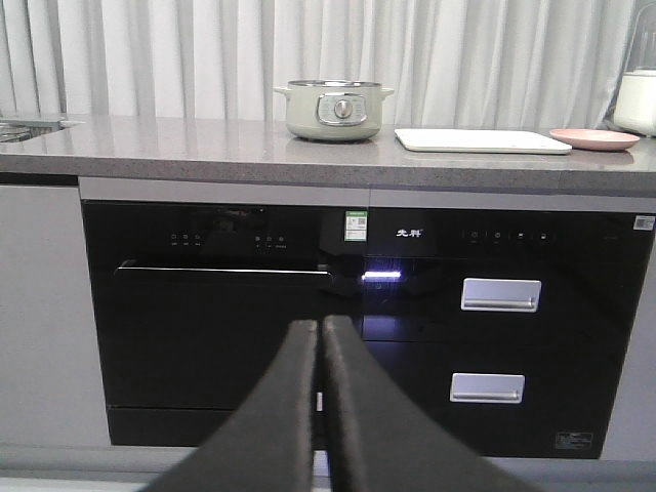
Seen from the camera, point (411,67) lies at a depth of 61.0 inches.
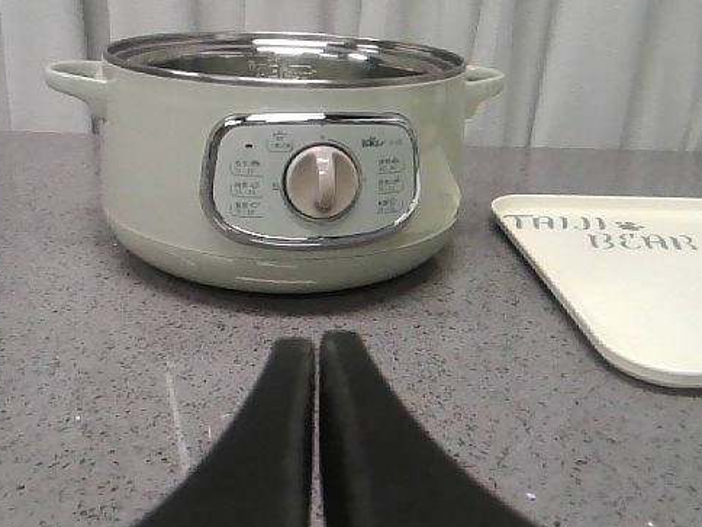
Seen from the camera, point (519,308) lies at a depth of 17.5 inches.
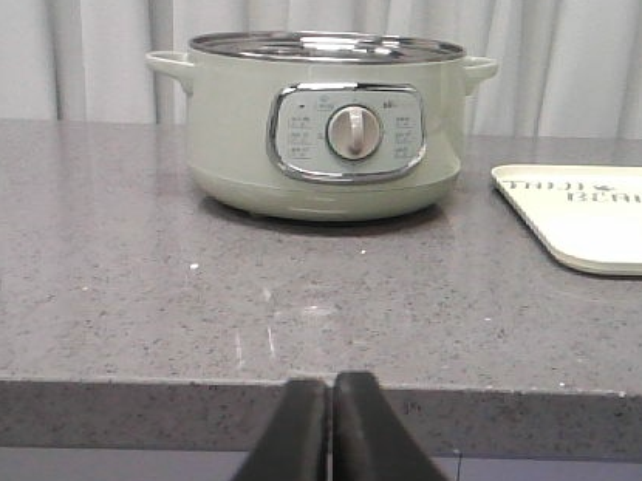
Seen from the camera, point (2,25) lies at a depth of 37.6 inches.
